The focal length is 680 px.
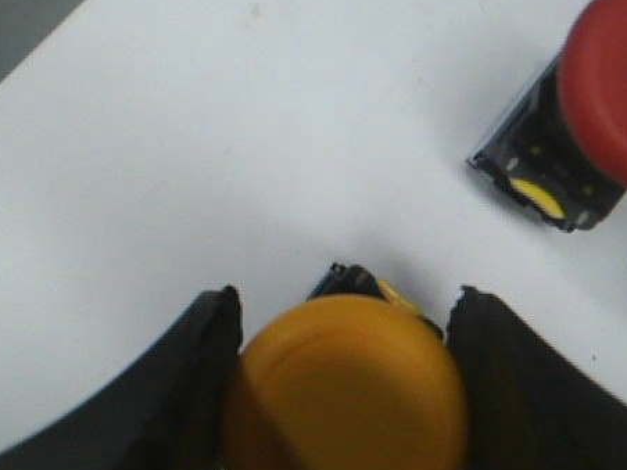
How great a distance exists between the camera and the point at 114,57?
18.3 centimetres

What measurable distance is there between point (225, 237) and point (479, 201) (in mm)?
68

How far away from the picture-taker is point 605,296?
0.583ft

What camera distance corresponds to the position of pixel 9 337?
0.18 metres

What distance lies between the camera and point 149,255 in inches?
7.15

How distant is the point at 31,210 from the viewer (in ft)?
0.60

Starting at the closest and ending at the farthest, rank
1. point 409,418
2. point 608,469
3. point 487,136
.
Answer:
1. point 608,469
2. point 409,418
3. point 487,136

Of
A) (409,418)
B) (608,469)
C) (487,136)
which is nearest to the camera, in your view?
(608,469)

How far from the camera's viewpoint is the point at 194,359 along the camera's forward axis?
0.319ft

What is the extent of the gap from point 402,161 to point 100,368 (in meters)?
0.10

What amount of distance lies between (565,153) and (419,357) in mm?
60

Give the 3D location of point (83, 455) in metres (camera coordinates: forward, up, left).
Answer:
(0.073, -0.022, 0.023)

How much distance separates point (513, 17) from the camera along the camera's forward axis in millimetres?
180

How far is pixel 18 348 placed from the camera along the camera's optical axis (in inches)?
7.16

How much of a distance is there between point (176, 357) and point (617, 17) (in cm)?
8.5

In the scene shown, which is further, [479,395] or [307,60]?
[307,60]

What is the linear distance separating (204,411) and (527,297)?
106 mm

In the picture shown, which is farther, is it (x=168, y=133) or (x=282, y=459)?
(x=168, y=133)

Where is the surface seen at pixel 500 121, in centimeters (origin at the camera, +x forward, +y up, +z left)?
(17.7, 3.0, -5.0)

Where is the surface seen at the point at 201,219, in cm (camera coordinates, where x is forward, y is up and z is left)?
(18.1, 0.4, 2.9)

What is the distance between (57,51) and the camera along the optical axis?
0.18 meters

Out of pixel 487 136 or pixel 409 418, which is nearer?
pixel 409 418

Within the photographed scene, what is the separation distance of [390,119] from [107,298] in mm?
88
